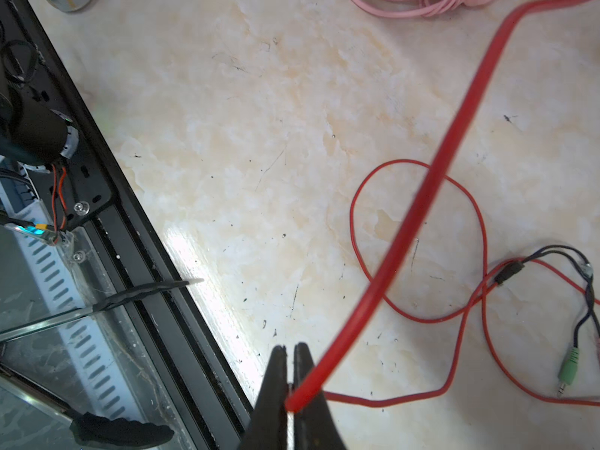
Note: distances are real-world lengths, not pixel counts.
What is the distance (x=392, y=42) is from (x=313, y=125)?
147 mm

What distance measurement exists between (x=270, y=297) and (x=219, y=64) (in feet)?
0.903

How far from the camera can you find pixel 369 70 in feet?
1.020

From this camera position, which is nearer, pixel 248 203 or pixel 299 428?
pixel 299 428

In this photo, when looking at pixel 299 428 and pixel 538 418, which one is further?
pixel 538 418

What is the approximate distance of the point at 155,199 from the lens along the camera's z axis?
0.286 metres

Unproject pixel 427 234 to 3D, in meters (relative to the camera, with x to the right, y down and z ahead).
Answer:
(0.140, 0.009, 0.286)

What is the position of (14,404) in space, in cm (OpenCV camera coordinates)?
(-28.8, 17.0, 25.0)

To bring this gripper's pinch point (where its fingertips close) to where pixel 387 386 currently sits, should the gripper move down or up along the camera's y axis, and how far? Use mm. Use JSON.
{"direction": "down", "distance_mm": 106}

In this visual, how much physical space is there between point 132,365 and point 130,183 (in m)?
0.185

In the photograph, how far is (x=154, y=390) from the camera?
0.255m

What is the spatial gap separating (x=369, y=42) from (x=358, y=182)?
173 millimetres

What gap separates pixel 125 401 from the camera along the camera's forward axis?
0.833 feet

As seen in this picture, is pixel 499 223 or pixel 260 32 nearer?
pixel 499 223

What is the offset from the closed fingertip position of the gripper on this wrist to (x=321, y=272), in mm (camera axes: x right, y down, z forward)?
(27, 1, 182)

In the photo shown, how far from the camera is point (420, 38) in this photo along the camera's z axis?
1.042 ft

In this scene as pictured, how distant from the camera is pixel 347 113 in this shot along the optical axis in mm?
303

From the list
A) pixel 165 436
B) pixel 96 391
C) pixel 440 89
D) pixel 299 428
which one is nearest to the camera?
pixel 299 428

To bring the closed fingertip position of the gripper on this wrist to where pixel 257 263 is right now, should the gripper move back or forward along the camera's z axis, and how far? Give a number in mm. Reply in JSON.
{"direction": "forward", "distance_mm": 182}

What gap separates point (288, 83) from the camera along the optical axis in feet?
1.006

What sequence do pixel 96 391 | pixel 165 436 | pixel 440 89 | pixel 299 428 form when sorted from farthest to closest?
pixel 440 89
pixel 96 391
pixel 165 436
pixel 299 428

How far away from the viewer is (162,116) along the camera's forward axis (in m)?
0.299

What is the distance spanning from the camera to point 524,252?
0.285 meters

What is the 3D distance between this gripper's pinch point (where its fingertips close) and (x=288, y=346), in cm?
18.7

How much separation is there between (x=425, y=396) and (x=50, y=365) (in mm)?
382

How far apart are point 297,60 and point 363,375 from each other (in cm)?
34.7

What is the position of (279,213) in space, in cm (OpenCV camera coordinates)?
(-2.4, -1.3, 28.6)
